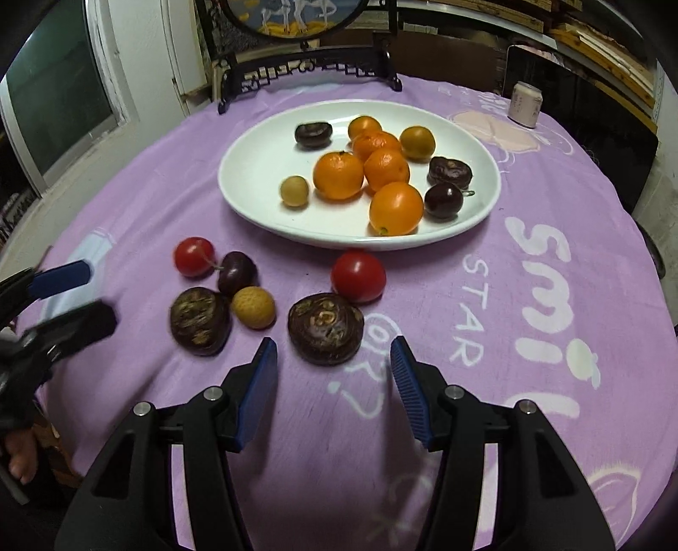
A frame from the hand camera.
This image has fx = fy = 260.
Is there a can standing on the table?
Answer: Yes, a can is standing near the far edge of the table.
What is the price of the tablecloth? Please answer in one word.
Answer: Unknown
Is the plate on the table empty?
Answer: No, the plate is holding several items.
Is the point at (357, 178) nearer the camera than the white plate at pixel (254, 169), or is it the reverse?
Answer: point at (357, 178)
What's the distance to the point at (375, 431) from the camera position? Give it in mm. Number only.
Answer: 114
